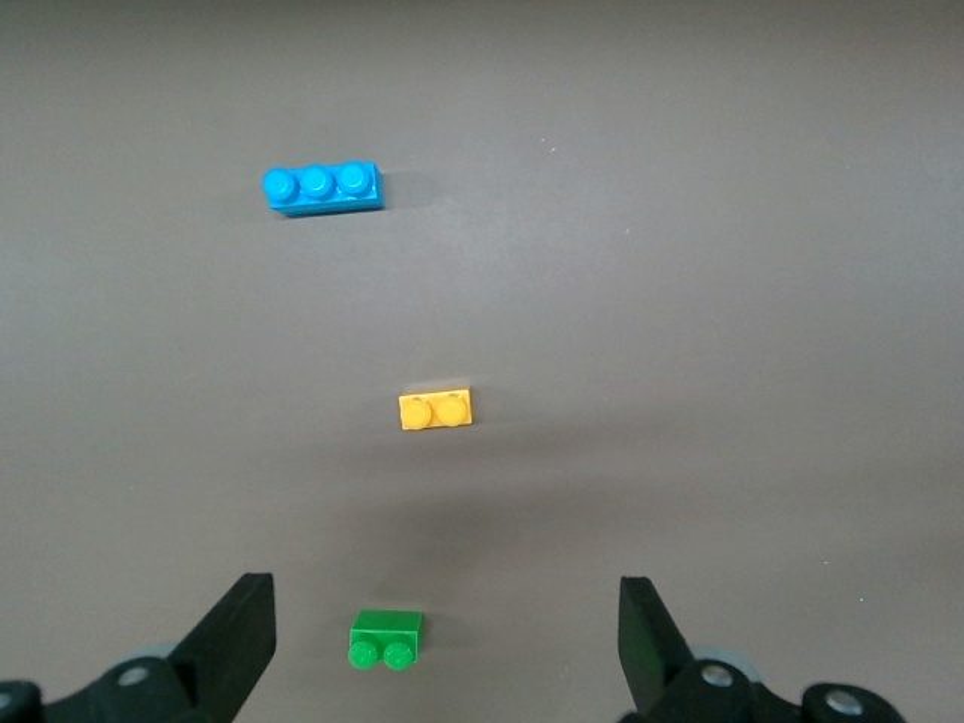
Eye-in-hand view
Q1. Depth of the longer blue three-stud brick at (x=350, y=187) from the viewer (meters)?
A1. The camera is 0.490m from the longer blue three-stud brick at (x=350, y=187).

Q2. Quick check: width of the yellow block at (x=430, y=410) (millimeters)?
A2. Looks like 32mm.

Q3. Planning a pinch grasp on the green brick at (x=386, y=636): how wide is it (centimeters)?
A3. 6.3cm wide.

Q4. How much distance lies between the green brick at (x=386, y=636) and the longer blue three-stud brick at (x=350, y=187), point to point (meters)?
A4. roughly 0.403m

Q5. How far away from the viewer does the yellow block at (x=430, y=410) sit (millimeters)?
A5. Estimated at 511mm.

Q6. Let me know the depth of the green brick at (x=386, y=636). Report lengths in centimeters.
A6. Its depth is about 53.6cm.

